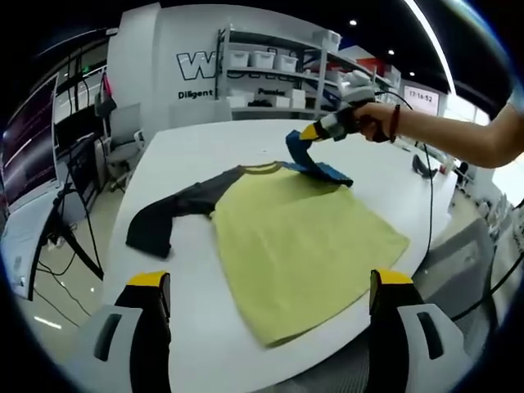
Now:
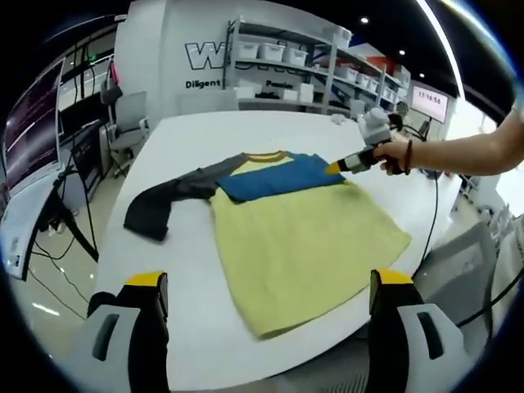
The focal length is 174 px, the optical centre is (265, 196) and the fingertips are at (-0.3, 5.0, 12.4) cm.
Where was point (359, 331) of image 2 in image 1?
[361, 334]
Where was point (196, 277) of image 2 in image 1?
[201, 292]
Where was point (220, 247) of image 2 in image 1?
[223, 261]
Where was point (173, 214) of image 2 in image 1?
[175, 230]
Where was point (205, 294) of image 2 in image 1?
[211, 307]
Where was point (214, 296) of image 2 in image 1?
[219, 309]
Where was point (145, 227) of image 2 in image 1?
[147, 244]
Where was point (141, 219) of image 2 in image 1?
[143, 237]
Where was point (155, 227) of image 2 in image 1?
[157, 244]
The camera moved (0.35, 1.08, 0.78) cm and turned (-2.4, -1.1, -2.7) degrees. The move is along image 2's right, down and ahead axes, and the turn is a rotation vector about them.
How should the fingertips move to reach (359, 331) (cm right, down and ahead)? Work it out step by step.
Match in image 1: (361, 334)
Lens distortion: too large to triangulate
Estimated depth: about 15.3 cm
Right of the camera: about 12.3 cm
Down from the camera: about 17.8 cm
From the fingertips = (right, down, depth) - fingertips = (12.3, 17.8, 15.3) - (-0.3, 5.0, 12.4) = (12.6, 12.8, 2.9) cm
Between the fingers? no
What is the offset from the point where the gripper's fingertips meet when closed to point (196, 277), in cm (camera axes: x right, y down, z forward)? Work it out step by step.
Match in image 1: (201, 292)
Lens distortion: too large to triangulate
Estimated depth: about 20.6 cm
Right of the camera: about -9.4 cm
Down from the camera: about 11.1 cm
From the fingertips = (right, down, depth) - fingertips = (-9.4, 11.1, 20.6) - (-0.3, 5.0, 12.4) = (-9.1, 6.1, 8.2) cm
Between the fingers? no
